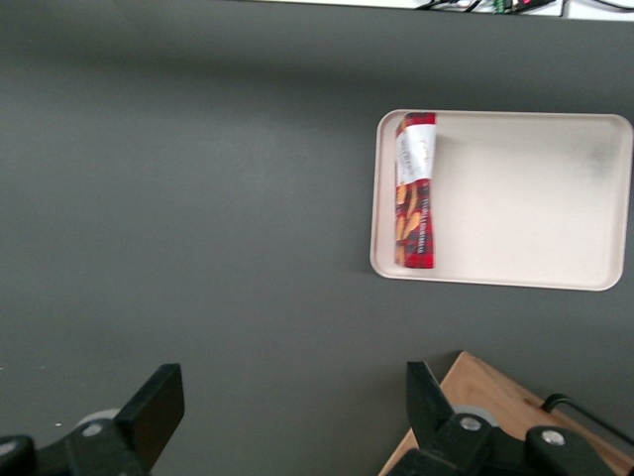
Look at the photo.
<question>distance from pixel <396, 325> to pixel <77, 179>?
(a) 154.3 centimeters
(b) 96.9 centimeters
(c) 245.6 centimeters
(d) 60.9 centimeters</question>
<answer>(d)</answer>
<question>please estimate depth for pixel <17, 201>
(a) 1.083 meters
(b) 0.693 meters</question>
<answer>(b)</answer>
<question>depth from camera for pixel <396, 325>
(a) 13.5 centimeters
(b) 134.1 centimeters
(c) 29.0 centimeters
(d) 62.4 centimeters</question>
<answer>(d)</answer>
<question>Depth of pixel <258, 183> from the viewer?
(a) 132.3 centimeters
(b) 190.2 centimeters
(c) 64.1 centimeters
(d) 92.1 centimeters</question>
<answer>(c)</answer>
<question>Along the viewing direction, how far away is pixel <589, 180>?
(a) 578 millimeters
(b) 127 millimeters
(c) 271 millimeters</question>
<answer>(a)</answer>
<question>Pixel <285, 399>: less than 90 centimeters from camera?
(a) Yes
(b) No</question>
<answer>(a)</answer>
